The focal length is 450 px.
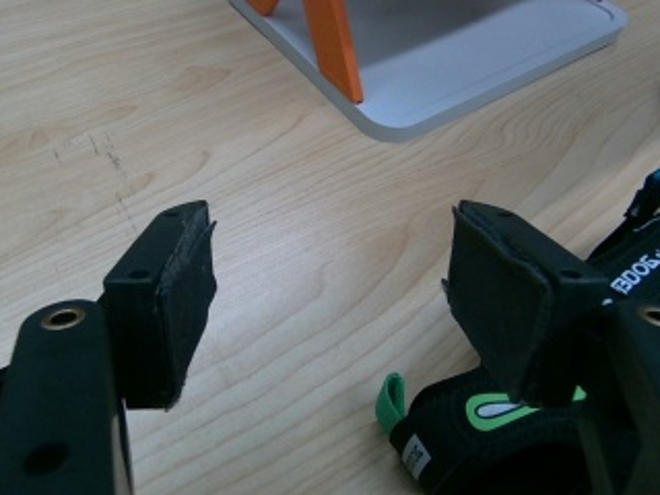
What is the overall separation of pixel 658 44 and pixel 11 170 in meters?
0.46

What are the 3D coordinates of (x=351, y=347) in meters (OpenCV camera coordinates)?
(0.009, 0.044, 0.197)

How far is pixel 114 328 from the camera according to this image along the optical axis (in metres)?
0.07

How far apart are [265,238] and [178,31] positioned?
0.625ft

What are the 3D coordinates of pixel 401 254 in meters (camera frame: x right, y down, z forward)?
(0.035, 0.004, 0.227)

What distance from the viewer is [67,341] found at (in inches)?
2.58

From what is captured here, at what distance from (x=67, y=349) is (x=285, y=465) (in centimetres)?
12.7

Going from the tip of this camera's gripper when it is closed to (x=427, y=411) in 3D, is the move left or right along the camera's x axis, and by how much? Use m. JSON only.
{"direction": "right", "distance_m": 0.033}

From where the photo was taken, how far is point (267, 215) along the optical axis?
232 mm

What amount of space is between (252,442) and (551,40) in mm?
330

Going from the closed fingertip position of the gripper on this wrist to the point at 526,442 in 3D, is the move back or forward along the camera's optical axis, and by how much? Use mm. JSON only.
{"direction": "forward", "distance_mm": 24}

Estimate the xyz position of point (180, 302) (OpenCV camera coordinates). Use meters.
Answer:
(-0.028, 0.010, 0.083)

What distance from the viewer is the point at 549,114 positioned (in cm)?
29.8

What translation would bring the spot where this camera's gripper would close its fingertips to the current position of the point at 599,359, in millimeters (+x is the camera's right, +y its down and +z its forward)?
(47, 23, -31)

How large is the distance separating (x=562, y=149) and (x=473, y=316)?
22.2 cm

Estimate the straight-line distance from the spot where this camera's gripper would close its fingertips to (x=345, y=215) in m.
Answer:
0.13

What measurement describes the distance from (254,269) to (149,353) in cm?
13.7

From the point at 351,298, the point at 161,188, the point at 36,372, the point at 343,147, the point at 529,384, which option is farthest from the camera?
the point at 343,147

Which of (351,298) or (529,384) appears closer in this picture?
(529,384)

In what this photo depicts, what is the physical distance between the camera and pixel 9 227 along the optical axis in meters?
0.21

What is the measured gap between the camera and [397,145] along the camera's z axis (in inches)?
10.61

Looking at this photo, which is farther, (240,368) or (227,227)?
(227,227)

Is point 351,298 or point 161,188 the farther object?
point 161,188

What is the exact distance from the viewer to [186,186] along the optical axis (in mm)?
238

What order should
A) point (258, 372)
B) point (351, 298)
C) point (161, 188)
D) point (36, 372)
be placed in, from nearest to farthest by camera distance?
point (36, 372), point (258, 372), point (351, 298), point (161, 188)

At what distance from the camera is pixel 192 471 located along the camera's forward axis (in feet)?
0.54

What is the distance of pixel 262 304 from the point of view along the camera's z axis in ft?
0.67
